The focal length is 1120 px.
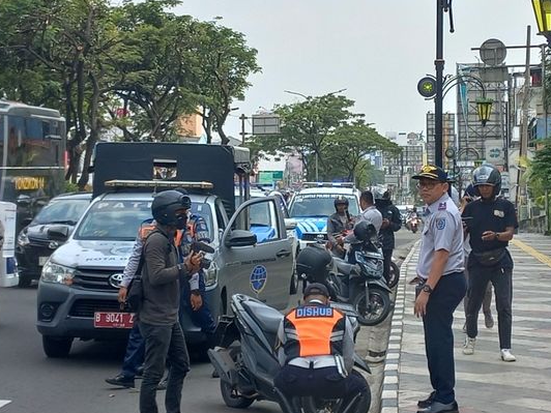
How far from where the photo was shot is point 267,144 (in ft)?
259

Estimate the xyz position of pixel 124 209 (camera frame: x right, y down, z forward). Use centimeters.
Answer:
(-171, 4, 1279)

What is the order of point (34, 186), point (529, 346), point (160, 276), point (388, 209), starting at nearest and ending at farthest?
1. point (160, 276)
2. point (529, 346)
3. point (388, 209)
4. point (34, 186)

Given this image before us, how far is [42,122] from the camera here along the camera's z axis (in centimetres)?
2789

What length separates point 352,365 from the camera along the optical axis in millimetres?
8128

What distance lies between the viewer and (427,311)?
833 cm

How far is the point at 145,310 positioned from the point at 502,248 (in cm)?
443

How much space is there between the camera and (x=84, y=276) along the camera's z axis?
444 inches

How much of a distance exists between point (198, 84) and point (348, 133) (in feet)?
102

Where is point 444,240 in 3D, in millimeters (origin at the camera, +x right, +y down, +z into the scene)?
(1252, 253, 8273)

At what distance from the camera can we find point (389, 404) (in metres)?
8.84

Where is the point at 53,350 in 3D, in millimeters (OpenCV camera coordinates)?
(-2321, 1505, 11802)

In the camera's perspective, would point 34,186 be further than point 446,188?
Yes

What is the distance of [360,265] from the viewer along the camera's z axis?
14.7 metres

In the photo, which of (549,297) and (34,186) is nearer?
(549,297)

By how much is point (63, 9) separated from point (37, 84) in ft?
9.68

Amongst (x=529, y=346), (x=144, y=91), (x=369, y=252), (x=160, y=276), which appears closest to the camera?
(x=160, y=276)

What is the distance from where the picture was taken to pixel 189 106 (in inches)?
1906

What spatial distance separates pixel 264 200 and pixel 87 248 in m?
3.21

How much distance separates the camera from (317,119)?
256 feet

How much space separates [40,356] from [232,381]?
356 centimetres

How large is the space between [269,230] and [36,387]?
5.81 m

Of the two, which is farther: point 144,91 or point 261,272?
point 144,91
